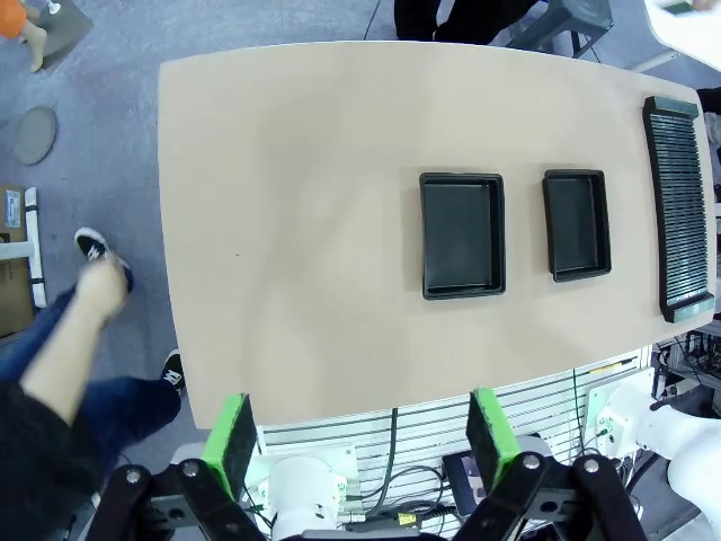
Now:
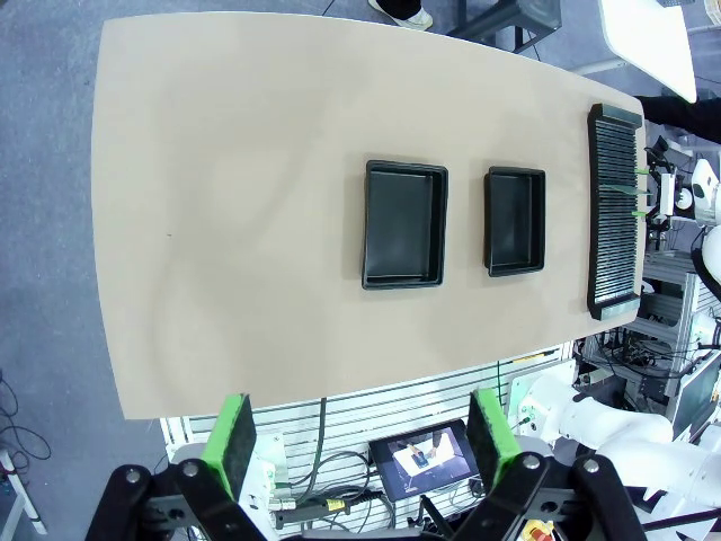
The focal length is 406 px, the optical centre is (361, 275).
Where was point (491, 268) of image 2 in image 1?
[556, 274]
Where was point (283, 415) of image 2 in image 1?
[356, 428]
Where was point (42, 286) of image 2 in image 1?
[126, 313]
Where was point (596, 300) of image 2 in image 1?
[668, 302]
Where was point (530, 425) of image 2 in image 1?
[608, 437]
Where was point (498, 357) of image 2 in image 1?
[569, 367]
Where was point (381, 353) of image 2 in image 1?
[447, 363]
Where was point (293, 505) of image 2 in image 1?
[363, 518]
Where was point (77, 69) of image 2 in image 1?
[148, 109]
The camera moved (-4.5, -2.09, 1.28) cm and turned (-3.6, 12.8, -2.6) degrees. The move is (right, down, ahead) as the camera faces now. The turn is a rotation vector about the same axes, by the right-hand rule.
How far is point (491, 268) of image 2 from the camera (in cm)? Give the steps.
Same point in image 1: (556, 274)
Lens distortion: too large to triangulate
Depth by eye: about 68.1 cm
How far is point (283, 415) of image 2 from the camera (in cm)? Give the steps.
Same point in image 1: (356, 428)
Lens distortion: too large to triangulate
Depth by eye: about 75.6 cm
